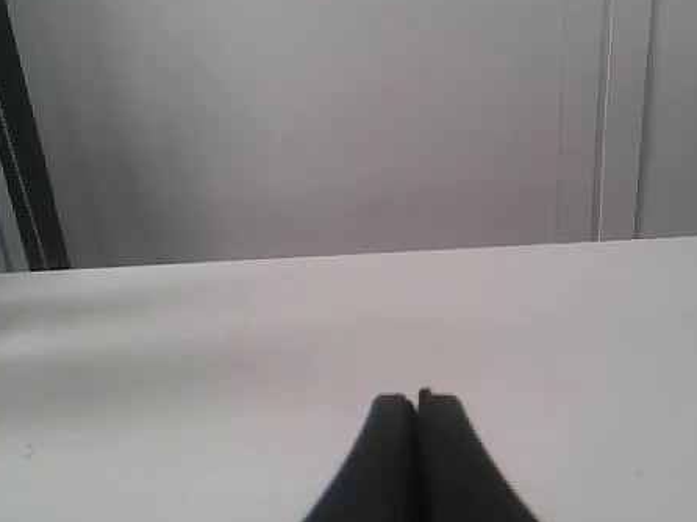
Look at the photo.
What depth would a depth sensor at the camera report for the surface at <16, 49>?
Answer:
40.0 in
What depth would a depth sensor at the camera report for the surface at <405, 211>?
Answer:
42.0 in
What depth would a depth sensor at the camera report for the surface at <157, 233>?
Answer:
43.7 in
